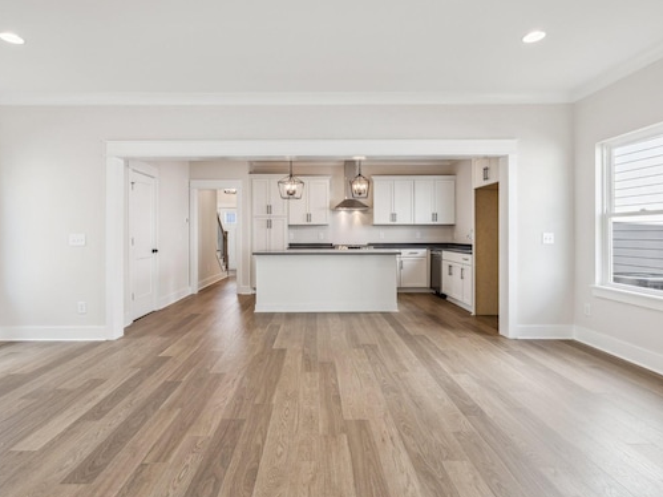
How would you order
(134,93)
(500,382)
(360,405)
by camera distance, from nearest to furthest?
(360,405)
(500,382)
(134,93)

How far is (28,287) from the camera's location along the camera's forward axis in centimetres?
415

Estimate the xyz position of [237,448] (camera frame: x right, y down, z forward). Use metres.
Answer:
(-0.50, 1.05, 2.08)

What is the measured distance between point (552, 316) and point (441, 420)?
8.93 ft

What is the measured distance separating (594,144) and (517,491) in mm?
3679

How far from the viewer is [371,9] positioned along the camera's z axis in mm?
2669

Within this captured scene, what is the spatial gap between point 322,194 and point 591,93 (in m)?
4.97

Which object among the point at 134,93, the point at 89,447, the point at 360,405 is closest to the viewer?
the point at 89,447

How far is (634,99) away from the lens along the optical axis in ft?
12.1

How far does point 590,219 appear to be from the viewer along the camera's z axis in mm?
4244

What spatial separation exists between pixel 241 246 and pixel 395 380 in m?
5.32

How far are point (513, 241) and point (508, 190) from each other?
553 mm

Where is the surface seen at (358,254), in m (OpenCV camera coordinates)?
(0.38, 0.09, 6.00)

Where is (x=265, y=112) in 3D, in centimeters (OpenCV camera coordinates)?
(-73, -148, 427)

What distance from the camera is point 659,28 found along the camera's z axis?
3047mm

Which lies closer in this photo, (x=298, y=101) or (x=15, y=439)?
(x=15, y=439)

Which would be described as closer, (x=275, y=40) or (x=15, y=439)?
(x=15, y=439)

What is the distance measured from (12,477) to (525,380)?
3.30 meters

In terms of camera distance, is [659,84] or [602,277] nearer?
[659,84]

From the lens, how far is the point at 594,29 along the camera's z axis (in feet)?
10.00

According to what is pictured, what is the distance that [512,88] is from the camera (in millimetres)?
4202

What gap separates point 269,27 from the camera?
284 centimetres

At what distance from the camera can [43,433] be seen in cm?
219
